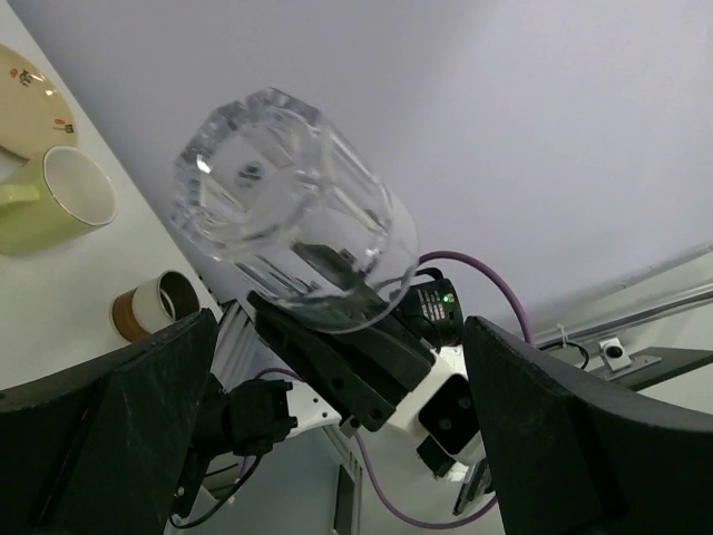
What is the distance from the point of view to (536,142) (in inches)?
26.73

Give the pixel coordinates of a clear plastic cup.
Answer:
[291,213]

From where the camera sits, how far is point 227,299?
0.830m

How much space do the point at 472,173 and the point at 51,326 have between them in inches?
23.98

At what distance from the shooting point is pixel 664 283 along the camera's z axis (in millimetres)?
808

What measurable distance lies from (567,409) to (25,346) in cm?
51.0

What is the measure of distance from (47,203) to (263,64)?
0.371 metres

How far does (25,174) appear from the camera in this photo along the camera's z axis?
0.392m

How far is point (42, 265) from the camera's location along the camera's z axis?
478mm

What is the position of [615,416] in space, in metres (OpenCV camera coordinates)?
(0.039, 0.022, 0.065)

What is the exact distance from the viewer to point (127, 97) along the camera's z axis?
66.2 centimetres

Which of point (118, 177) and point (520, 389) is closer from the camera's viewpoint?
point (520, 389)

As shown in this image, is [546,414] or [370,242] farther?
[370,242]

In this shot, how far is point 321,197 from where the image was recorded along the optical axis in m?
0.144

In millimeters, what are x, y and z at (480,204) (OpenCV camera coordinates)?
(211, -110, 730)

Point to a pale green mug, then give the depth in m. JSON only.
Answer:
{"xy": [50, 201], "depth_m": 0.388}

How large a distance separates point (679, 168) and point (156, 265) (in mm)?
841

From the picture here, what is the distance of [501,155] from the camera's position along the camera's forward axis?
2.261 ft

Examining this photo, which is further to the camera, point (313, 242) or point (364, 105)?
point (364, 105)

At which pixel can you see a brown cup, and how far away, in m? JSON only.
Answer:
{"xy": [157, 304], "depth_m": 0.515}
